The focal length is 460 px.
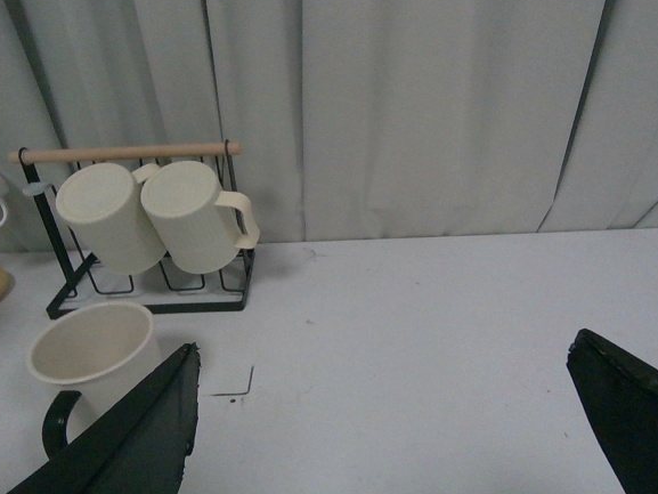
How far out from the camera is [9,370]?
45.4 centimetres

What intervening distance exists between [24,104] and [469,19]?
496 mm

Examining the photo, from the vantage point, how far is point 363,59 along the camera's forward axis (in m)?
0.484

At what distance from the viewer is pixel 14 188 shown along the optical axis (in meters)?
0.576

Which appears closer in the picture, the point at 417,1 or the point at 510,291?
the point at 417,1

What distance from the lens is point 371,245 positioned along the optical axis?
0.641 metres

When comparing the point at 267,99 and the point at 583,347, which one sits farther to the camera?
the point at 267,99

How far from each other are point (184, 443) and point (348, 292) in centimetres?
46.2

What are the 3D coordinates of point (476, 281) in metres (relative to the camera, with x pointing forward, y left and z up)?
(0.564, -0.183, -0.043)

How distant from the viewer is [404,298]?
536mm

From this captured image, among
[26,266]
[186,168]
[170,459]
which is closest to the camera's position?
[170,459]

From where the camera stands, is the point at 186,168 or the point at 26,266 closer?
the point at 186,168

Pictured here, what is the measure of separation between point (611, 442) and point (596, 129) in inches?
22.17

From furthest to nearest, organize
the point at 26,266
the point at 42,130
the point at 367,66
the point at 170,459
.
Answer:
the point at 26,266 → the point at 42,130 → the point at 367,66 → the point at 170,459

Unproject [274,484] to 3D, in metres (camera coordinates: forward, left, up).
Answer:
(0.344, 0.042, -0.181)

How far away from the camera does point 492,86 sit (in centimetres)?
51.5

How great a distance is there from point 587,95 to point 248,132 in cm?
39.8

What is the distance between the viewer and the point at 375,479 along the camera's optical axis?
1.131 ft

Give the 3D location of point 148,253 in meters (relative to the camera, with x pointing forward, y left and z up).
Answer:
(0.468, 0.186, -0.007)

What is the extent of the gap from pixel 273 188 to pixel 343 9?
8.85 inches

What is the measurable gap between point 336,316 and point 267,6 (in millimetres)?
331

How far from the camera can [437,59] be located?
19.51 inches

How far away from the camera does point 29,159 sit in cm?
47.6
